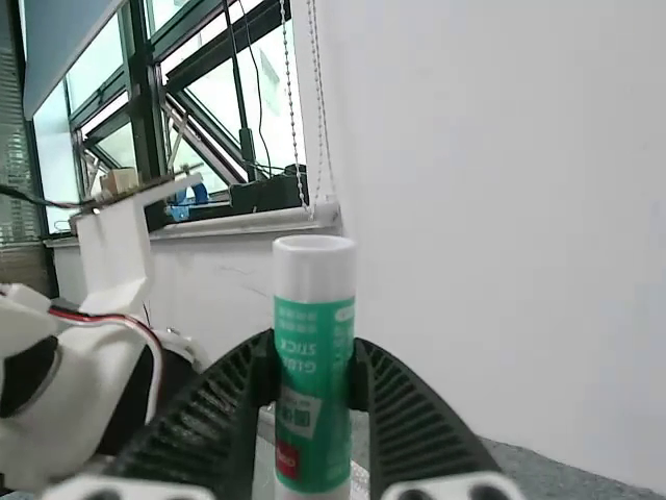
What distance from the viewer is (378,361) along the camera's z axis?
0.12 metres

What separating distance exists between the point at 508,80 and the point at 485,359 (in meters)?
0.28

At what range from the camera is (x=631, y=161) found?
14.92 inches

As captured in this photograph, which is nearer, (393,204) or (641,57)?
(641,57)

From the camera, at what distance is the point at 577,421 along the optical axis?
434 millimetres

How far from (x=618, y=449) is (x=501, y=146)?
294mm

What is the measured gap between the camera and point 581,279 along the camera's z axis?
41.8 centimetres

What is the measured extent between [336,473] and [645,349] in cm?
35.9

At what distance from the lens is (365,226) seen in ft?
2.07

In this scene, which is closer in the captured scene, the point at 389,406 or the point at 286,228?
the point at 389,406

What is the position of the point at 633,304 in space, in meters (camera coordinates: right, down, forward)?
(0.238, 0.044, 0.385)

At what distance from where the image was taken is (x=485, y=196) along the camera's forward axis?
0.49 m

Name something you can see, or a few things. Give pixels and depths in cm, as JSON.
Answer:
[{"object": "glue stick", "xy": [312, 354], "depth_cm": 11.4}]

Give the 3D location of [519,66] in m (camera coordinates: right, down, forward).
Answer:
(0.166, -0.172, 0.440)

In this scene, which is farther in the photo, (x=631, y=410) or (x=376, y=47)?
(x=376, y=47)

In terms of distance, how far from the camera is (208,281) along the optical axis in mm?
1008

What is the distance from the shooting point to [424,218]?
0.55 metres

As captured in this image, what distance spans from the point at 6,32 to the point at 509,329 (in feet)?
10.17
